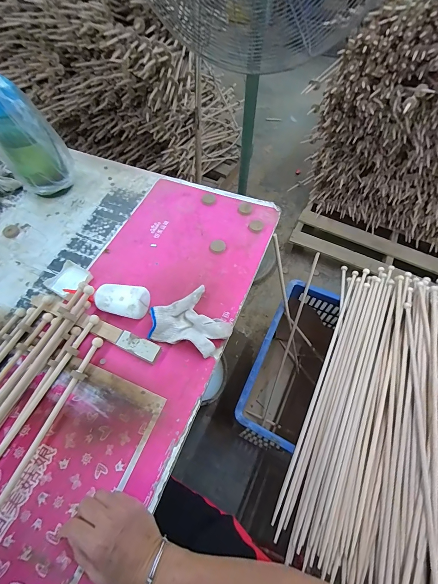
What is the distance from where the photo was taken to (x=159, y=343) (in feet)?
1.739

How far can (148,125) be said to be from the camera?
111.4cm

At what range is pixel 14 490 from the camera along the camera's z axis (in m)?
0.419

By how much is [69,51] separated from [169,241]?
94.8cm

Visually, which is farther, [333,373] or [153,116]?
[153,116]

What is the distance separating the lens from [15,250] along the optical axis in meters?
0.651

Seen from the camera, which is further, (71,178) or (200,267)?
(71,178)

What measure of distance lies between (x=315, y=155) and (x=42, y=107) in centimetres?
123.6

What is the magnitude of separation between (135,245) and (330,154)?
106.4 cm

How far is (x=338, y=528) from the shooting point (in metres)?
0.571

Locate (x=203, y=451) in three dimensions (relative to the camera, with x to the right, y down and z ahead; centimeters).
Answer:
(-5.7, 56.0, 99.0)

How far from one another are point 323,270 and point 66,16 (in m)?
1.362

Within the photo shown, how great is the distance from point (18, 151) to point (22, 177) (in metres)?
0.083

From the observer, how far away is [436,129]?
3.226 ft

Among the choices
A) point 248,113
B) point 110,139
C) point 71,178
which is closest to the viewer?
point 71,178

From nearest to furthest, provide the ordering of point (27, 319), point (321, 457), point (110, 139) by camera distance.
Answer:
point (27, 319), point (321, 457), point (110, 139)

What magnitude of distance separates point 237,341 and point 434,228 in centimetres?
100.8

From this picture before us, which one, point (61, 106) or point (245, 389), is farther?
point (61, 106)

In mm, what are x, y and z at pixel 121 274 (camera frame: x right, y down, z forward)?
(-214, -40, 605)

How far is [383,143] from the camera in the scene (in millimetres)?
1090

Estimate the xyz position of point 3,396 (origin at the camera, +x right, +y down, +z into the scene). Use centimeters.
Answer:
(-34.5, 16.6, 44.4)

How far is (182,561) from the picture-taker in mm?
363

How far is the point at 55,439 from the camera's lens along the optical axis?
0.457 meters
